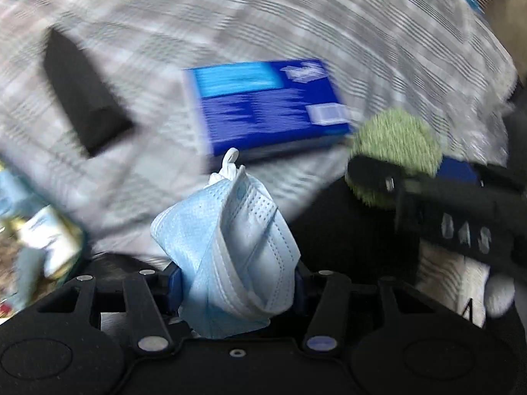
Can you tell whether the blue face mask at (231, 241) is broader than 3 cm? yep
Say which is nearer to the lens: the blue face mask at (231, 241) or the green fluffy ball. the blue face mask
How far from the green fluffy ball at (395, 137) is the blue face mask at (231, 241)? Report lengths in cm. Roughly is fine. 12 cm
